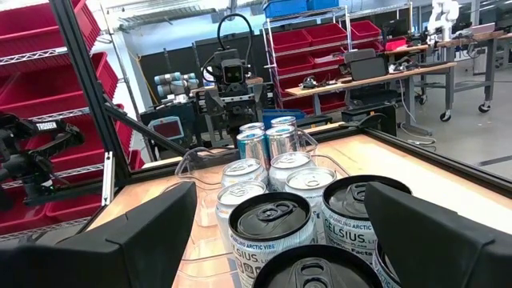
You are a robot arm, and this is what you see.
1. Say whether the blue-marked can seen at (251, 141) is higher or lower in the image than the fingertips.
higher
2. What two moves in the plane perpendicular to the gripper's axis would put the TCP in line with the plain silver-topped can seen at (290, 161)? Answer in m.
right: 0.033 m / down: 0.084 m
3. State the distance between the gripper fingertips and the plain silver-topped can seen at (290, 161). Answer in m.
~0.237 m
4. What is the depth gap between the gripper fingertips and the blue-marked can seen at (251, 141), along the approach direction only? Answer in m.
~0.340 m
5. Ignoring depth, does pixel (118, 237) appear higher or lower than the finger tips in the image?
lower
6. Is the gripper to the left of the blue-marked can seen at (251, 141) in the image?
no
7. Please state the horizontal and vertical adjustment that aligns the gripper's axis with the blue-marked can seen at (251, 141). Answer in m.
left: 0.022 m / down: 0.099 m
